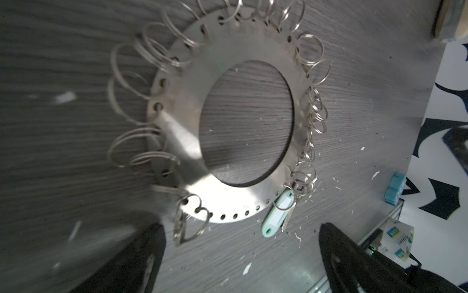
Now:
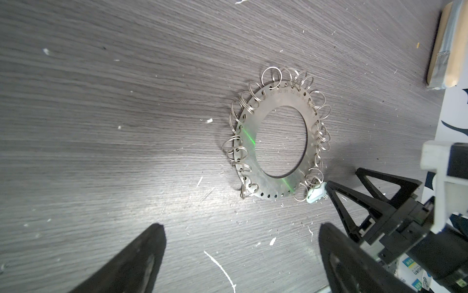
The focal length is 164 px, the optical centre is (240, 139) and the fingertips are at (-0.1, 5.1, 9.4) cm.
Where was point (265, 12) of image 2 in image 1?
out of view
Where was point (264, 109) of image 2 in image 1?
[210, 67]
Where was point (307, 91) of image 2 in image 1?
[292, 34]
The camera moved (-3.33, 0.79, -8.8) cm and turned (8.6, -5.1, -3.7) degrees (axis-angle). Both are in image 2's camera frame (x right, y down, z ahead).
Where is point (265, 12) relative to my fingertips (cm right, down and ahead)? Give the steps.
In image 1: out of view, so can't triangulate
Depth ~ 17.3 cm
Right of the camera ~ 2.7 cm
Down from the camera ~ -12.6 cm
Offset = (right, down, depth) - fingertips = (2.7, -12.6, 17.3) - (-0.1, 5.1, 9.4) = (2.8, -17.7, 7.9) cm
Between the fingers? no
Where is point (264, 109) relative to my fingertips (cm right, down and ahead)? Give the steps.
In image 1: (210, 67)
Lens distortion: small
Without the rotation = (210, 67) rotated by (-8.6, 5.1, 3.7) degrees = (230, 94)
Shift in x = 230 - 264 = -34 px
Pixels from centre = 230 - 240 = -10 px
Depth = (focal length * move right - pixels from centre * move ahead) / shift = (164 * (-3.33) - (-10) * (-8.8)) / (-34) = (-546.12 - 88) / (-34) = -634.12 / (-34) = 18.7 cm
Right of the camera ~ 2.7 cm
Down from the camera ~ -3.2 cm
Offset = (right, down, depth) - fingertips = (2.7, -3.2, 18.7) - (-0.1, 5.1, 9.4) = (2.8, -8.3, 9.3) cm
Between the fingers? no
